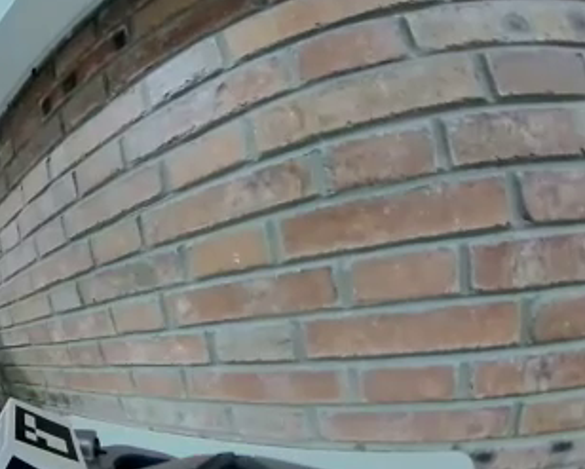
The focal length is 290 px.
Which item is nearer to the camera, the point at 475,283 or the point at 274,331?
the point at 475,283

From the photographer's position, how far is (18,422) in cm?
11.4

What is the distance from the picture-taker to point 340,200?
11.48 inches

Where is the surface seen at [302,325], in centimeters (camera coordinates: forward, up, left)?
(30.6, -9.9, -1.3)

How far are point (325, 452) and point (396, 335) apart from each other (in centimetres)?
18.1

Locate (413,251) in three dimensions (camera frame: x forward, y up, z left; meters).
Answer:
(0.274, -0.013, -0.116)

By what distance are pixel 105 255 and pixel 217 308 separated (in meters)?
0.205

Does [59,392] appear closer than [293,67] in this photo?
No

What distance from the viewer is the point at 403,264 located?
277mm

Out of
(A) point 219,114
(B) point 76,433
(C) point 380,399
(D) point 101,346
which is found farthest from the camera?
(D) point 101,346

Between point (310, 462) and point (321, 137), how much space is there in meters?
0.371

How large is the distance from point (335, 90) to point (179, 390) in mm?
429

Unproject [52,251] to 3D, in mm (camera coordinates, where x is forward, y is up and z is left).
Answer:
(421, -6, 428)

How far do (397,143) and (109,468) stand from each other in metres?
0.402

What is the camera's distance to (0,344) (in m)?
0.536

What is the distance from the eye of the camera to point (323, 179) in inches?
11.63

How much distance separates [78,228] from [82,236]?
0.048ft

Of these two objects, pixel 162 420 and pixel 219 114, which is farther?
pixel 162 420

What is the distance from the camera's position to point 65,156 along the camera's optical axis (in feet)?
1.302

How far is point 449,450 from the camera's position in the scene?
25.7 cm

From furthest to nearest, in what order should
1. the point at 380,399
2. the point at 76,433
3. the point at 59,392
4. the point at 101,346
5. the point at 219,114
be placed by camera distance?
the point at 59,392 > the point at 101,346 > the point at 219,114 > the point at 380,399 > the point at 76,433

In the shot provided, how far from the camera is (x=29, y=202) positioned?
43.5 cm

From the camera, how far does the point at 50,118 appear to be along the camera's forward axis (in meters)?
0.402
